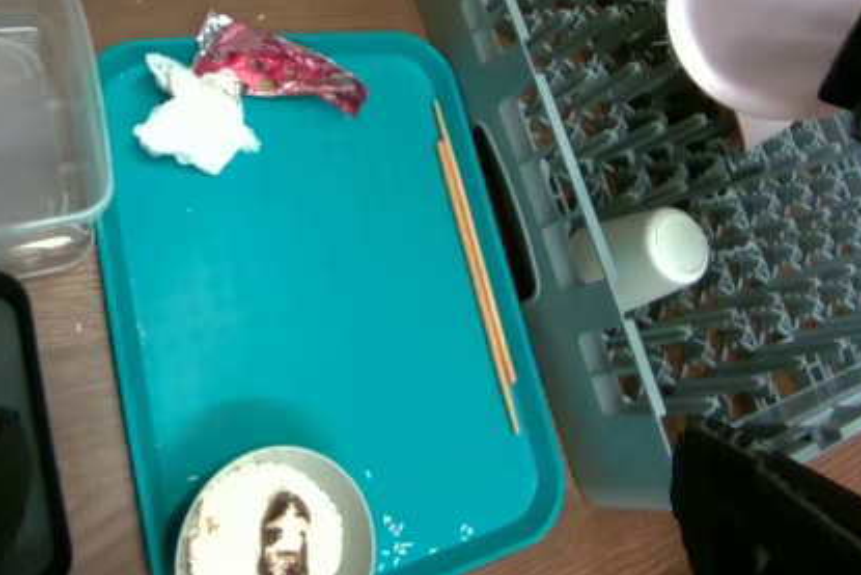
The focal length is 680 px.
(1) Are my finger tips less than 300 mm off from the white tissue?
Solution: no
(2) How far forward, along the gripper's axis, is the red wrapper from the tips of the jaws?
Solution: 435 mm
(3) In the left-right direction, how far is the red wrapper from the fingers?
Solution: left 56 mm
